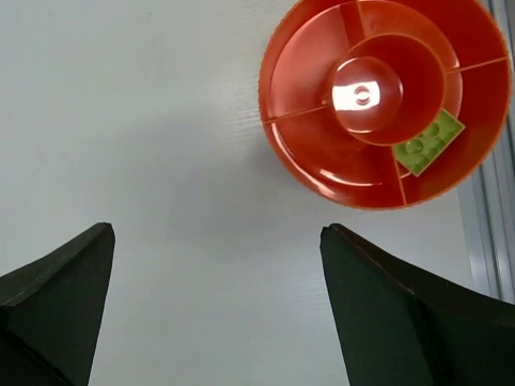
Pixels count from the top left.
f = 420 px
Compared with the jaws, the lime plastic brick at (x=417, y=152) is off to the right.
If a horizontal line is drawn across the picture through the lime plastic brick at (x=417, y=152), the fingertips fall below it.
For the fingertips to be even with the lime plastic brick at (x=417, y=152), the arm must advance 117 mm.
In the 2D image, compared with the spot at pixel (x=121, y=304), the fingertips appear higher.
